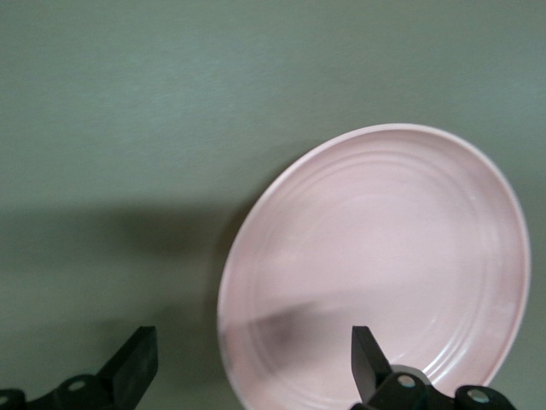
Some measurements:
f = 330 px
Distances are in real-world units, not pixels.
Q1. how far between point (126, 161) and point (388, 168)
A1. roughly 14.2 cm

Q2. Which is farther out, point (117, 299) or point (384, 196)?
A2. point (384, 196)

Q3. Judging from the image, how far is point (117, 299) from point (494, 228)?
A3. roughly 22.7 cm

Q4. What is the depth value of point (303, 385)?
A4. roughly 19.6 cm

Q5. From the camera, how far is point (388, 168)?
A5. roughly 19.2 cm

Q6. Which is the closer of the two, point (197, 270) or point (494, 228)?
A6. point (197, 270)

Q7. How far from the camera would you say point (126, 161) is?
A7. roughly 16.1 cm

